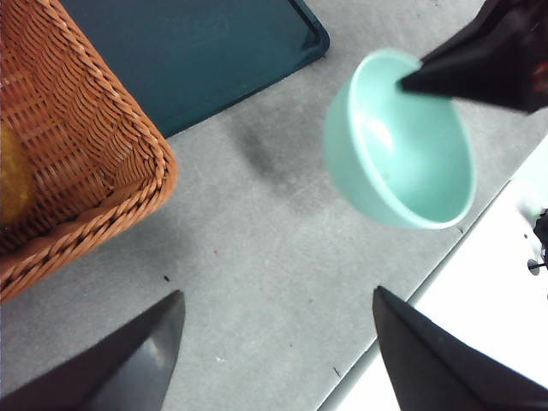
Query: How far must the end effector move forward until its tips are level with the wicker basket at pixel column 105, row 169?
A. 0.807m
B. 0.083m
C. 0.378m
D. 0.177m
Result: D.
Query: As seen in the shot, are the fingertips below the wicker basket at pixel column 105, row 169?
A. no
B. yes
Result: B.
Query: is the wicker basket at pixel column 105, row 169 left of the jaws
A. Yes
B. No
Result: A.
